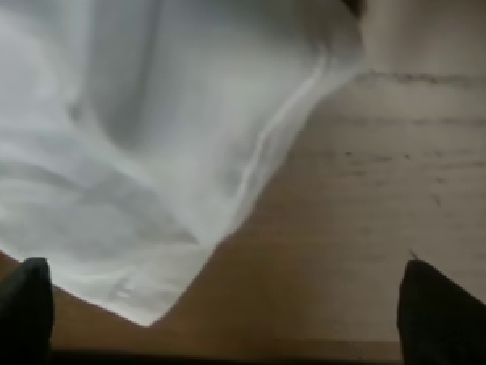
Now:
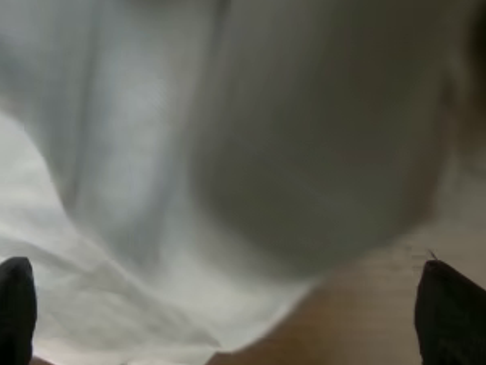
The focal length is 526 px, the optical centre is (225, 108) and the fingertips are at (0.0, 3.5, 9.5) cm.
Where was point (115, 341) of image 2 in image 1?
[111, 250]
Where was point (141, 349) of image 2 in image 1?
[133, 255]
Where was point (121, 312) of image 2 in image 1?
[116, 221]
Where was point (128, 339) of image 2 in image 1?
[122, 247]
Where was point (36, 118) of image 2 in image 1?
[50, 38]
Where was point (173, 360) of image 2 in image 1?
[162, 280]
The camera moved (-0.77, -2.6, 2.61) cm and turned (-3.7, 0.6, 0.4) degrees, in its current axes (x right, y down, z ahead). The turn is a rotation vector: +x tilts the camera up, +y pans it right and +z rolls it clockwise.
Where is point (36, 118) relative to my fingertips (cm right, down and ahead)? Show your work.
Match in image 1: (50, 38)
Lens distortion: small
Corrected for the turn = (50, 38) rotated by (3.7, -0.6, -0.4) degrees = (41, 4)
Shift in y = 4 - 118 = -114 px
Pixels from centre = 4 - 108 = -104 px
Depth = (focal length * move down - pixels from centre * move ahead) / shift = (526 * (-2.6) - (-104) * 2.61) / (-114) = (-1367.6 - (-271.44)) / (-114) = -1096.16 / (-114) = 9.6 cm
Right of the camera = (x - centre x) * depth / focal length = (36 - 225) * 9.6 / 526 = -3.4 cm
Down from the camera = (y - centre y) * depth / focal length = (118 - 108) * 9.6 / 526 = 0.2 cm
Offset = (right, down, depth) - fingertips = (-3.4, 0.2, 9.6) - (0.0, 3.5, 9.5) = (-3.4, -3.3, 0.1) cm
Would closing now pinch that exact spot? no
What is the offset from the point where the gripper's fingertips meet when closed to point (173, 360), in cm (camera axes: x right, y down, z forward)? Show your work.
Match in image 1: (162, 280)
Lens distortion: small
Corrected for the turn = (162, 280) rotated by (3.7, -0.6, -0.4) degrees = (159, 244)
Shift in y = 244 - 360 = -116 px
Pixels from centre = 244 - 108 = 136 px
Depth = (focal length * move down - pixels from centre * move ahead) / shift = (526 * (-2.6) - 136 * 2.61) / (-116) = (-1367.6 - 354.96) / (-116) = -1722.56 / (-116) = 14.8 cm
Right of the camera = (x - centre x) * depth / focal length = (173 - 225) * 14.8 / 526 = -1.5 cm
Down from the camera = (y - centre y) * depth / focal length = (360 - 108) * 14.8 / 526 = 7.1 cm
Offset = (right, down, depth) - fingertips = (-1.5, 7.1, 14.8) - (0.0, 3.5, 9.5) = (-1.5, 3.6, 5.3) cm
Would closing now pinch that exact spot? no
